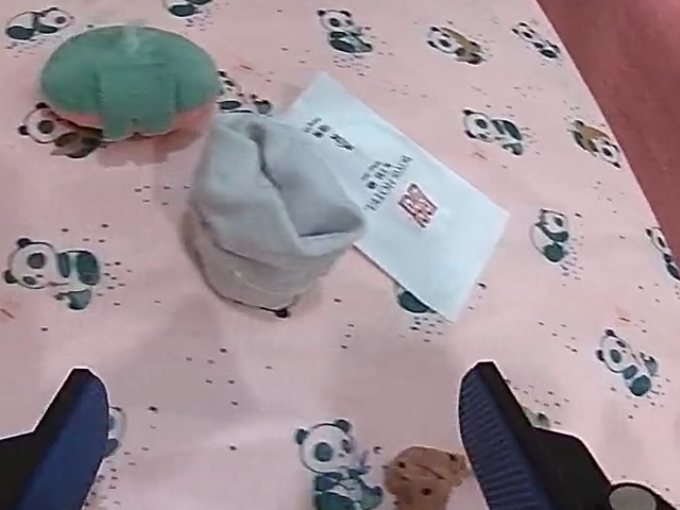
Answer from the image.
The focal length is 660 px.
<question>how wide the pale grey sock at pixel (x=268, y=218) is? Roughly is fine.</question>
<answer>6 centimetres</answer>
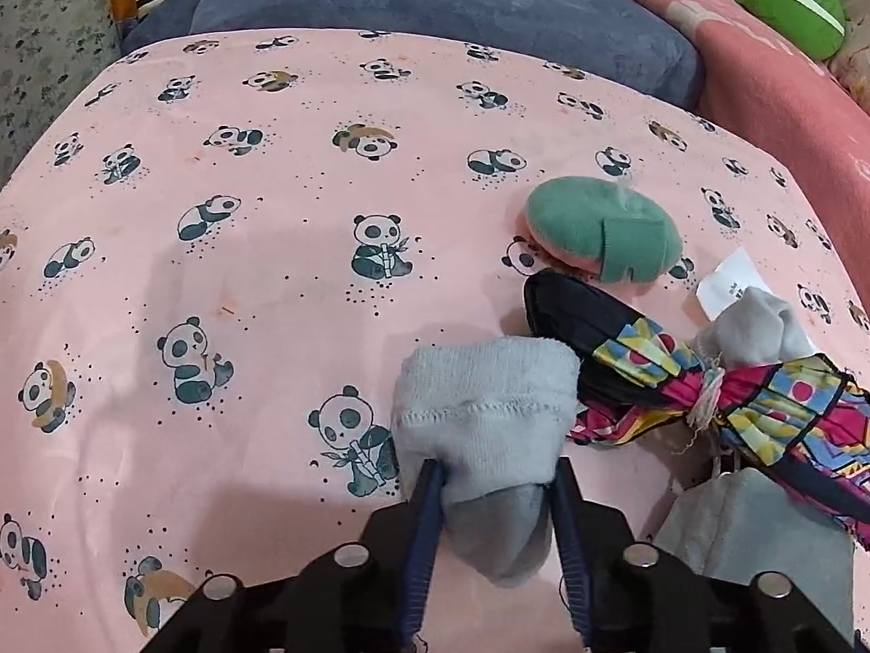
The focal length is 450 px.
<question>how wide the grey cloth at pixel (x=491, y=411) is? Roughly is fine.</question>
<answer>4 centimetres</answer>
